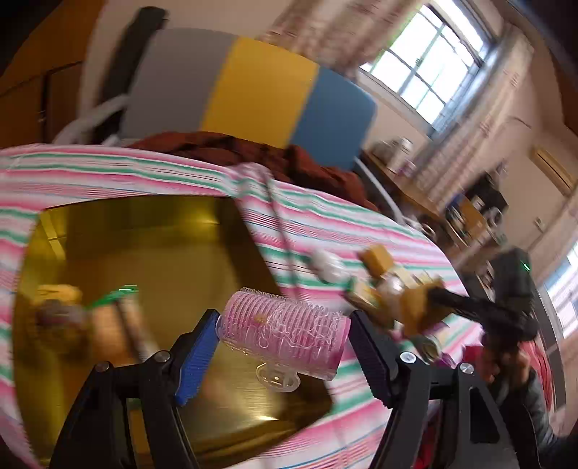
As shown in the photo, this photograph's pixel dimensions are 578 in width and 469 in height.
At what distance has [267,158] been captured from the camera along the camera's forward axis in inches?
29.85

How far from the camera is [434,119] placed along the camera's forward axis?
4.119 ft

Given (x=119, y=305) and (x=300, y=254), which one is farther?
(x=300, y=254)

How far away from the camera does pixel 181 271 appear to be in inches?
9.45

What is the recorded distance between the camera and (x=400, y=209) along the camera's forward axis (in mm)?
1161

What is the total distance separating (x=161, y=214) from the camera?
0.253 metres

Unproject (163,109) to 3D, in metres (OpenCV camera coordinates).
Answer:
(-0.490, -0.583, 0.665)

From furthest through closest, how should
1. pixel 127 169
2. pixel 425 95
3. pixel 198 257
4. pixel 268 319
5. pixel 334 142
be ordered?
1. pixel 425 95
2. pixel 334 142
3. pixel 127 169
4. pixel 198 257
5. pixel 268 319

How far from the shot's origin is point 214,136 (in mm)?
568

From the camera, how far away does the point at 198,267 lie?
0.834 ft

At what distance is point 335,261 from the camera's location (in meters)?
0.330

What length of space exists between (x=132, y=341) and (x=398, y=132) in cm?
169.7

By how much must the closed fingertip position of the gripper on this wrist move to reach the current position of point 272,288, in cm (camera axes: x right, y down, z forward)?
(-1.1, 0.2, 9.4)

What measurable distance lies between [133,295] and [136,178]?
0.233m

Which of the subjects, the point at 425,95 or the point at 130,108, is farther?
the point at 425,95

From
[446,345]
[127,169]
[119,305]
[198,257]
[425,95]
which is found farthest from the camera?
[425,95]

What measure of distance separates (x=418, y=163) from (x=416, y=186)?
19.2 centimetres

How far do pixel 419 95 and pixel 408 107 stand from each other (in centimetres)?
18.6

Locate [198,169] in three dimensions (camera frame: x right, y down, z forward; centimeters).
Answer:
(-16.5, -16.0, 38.6)

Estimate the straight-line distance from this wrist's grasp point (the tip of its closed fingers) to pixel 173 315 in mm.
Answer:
139

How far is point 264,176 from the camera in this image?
1.494ft

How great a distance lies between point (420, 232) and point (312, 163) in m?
0.489

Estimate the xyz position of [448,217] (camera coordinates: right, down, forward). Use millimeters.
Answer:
(1384, -296, 1485)

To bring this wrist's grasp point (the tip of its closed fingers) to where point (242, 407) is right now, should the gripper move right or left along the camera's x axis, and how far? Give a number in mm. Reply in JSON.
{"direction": "left", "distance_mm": 39}

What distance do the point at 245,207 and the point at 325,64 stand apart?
1.002 metres

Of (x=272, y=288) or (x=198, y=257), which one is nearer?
(x=272, y=288)

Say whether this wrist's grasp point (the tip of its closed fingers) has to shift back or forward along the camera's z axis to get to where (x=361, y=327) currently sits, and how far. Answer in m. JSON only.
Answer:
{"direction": "back", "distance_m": 0.029}
